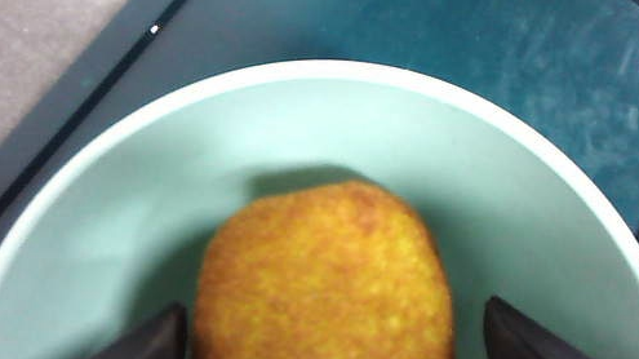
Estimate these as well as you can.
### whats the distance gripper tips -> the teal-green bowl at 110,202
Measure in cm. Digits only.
5.2

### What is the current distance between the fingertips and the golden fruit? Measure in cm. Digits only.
1.7

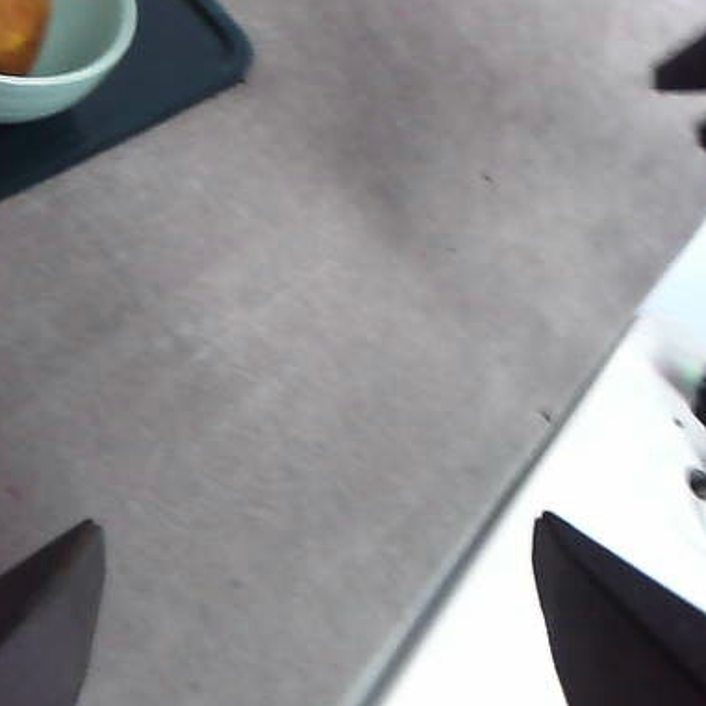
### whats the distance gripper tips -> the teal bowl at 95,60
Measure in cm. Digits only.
30.7

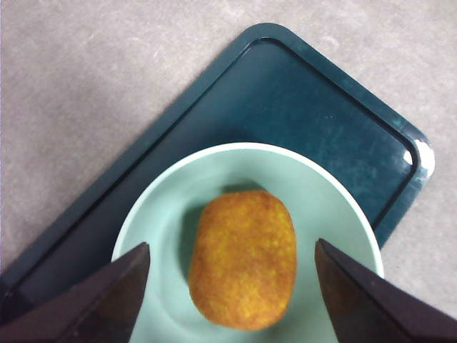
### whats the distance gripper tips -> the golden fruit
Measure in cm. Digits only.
3.4

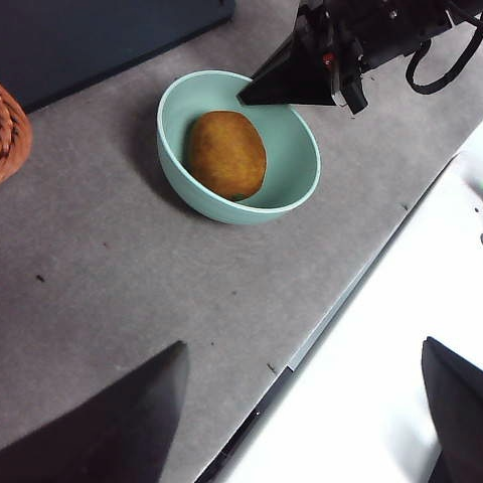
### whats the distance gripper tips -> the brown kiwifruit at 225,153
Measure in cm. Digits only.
22.3

